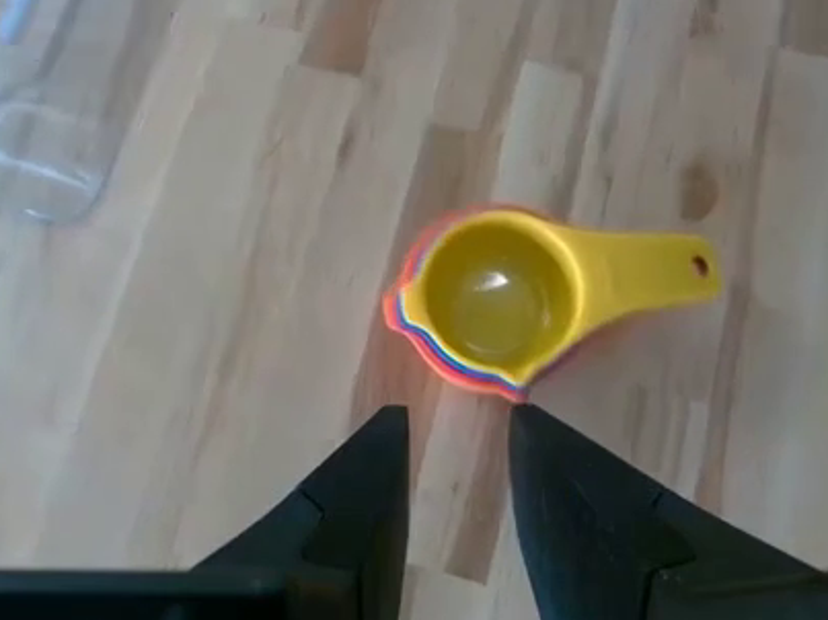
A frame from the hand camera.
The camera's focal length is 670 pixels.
Euclidean distance to the yellow cup at column 494, row 298 from fingertips (cm): 20.5
